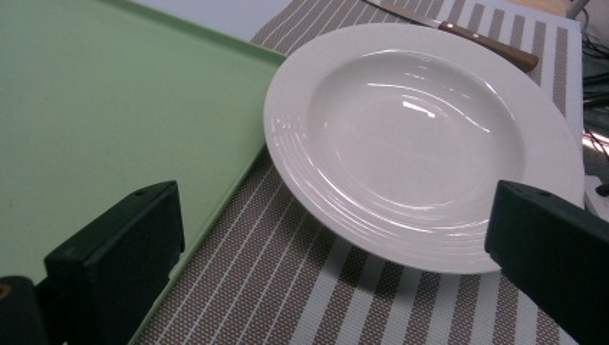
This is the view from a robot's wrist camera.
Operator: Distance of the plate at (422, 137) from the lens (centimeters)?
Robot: 24.1 centimeters
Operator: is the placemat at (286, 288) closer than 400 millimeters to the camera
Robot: yes
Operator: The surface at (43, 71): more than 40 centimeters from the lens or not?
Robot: no
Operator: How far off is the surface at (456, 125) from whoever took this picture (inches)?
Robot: 9.7 inches
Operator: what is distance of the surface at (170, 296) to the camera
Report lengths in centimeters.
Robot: 17.6 centimeters
